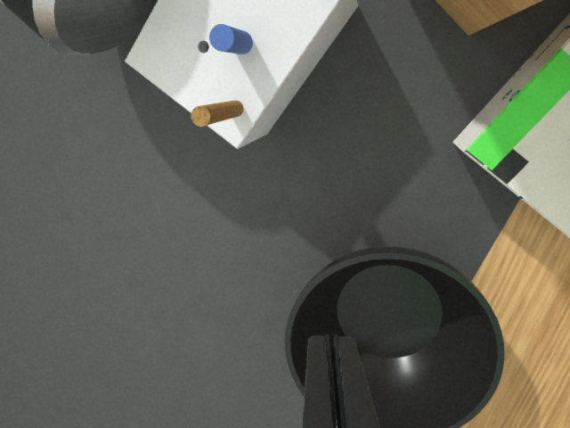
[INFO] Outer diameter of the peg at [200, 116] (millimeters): 6
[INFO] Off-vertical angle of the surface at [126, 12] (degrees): 0
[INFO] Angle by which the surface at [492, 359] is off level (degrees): 83
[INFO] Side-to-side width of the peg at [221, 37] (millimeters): 8
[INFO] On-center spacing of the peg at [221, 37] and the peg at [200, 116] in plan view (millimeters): 24
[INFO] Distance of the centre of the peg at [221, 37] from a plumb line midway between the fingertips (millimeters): 86
